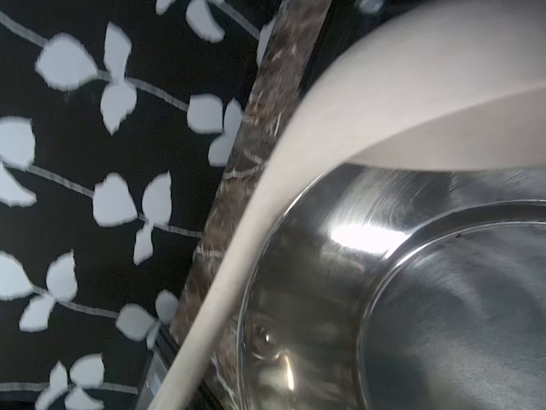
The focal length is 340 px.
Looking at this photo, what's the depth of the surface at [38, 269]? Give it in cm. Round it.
56 cm
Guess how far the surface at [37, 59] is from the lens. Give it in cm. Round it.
53 cm
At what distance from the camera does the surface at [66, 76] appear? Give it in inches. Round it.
22 in
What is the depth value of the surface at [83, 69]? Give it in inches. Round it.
23 in
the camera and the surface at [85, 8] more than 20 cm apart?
yep
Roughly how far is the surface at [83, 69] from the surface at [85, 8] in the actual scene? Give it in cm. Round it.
9 cm
